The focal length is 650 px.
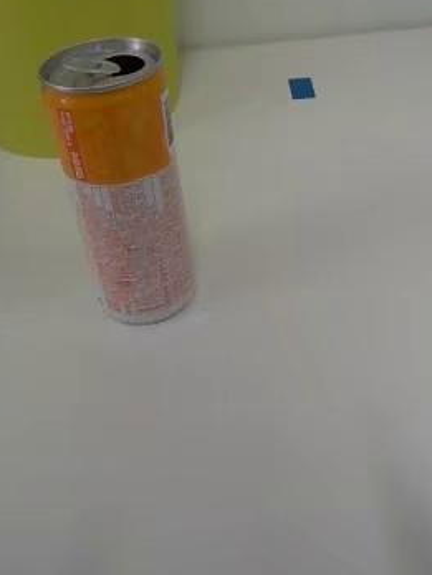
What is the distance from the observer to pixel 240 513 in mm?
256

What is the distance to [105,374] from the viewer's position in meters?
0.312

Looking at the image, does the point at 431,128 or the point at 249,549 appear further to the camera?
the point at 431,128

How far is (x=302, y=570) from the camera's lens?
23.9cm

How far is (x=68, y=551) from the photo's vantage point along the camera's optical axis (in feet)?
0.827

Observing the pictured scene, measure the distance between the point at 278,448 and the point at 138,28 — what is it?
0.293m

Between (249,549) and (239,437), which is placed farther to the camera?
(239,437)

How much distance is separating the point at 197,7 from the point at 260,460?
445 mm

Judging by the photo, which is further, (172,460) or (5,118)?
(5,118)

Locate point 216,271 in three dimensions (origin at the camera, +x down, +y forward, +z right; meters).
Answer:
(-0.010, 0.359, 0.000)

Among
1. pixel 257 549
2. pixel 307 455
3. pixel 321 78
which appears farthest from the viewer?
pixel 321 78

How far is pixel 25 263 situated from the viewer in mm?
378

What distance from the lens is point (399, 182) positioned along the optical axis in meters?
0.407

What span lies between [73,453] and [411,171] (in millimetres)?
270

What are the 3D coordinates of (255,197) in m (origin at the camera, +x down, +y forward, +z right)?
(-0.057, 0.408, 0.025)

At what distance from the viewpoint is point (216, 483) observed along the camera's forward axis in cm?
26.6

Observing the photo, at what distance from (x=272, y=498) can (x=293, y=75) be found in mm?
382

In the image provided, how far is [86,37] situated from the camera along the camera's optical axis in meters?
0.403

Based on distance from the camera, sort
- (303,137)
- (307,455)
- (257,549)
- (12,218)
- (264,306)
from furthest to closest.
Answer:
(303,137), (12,218), (264,306), (307,455), (257,549)

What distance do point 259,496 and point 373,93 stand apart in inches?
13.84

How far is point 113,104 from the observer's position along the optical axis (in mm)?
246

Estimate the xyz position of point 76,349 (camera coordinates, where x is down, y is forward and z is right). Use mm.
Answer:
(29, 325, -67)

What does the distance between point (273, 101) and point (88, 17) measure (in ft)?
0.550
